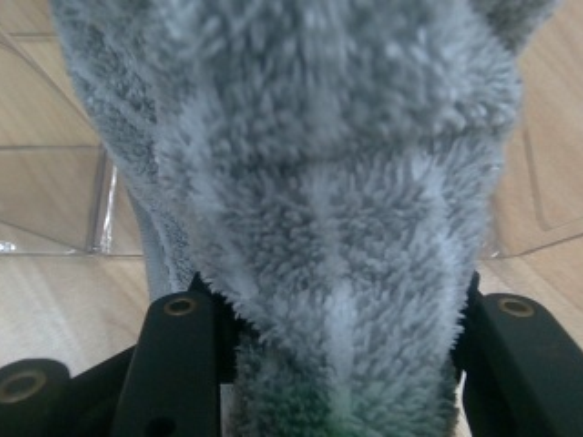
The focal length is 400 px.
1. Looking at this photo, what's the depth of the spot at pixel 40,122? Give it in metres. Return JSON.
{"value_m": 0.167}
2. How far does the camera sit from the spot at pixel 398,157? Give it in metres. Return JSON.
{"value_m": 0.060}
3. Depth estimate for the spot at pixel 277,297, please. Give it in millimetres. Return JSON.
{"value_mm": 70}
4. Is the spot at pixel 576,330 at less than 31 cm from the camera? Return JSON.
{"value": true}
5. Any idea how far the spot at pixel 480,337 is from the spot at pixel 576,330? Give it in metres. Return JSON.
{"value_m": 0.105}
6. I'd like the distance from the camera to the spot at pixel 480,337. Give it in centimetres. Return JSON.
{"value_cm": 6.9}
